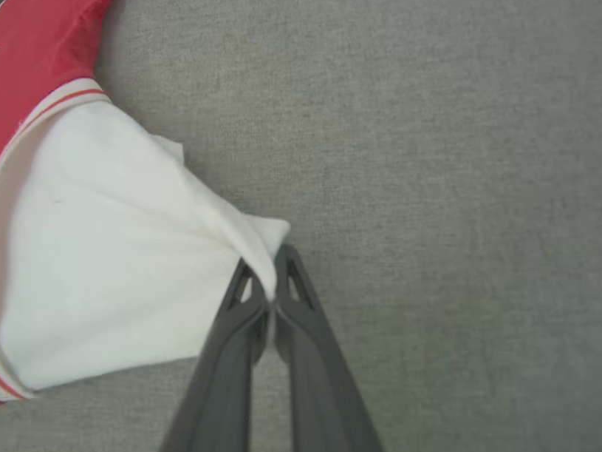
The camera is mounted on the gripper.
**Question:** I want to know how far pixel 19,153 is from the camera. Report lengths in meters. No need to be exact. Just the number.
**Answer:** 0.15

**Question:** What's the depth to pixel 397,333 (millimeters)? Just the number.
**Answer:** 145

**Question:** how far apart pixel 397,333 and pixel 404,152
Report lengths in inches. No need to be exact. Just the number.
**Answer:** 3

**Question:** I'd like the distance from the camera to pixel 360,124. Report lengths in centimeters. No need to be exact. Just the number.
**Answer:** 17

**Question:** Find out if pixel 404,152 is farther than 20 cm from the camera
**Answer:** nope

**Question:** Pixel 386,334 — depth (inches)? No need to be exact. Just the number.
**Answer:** 6

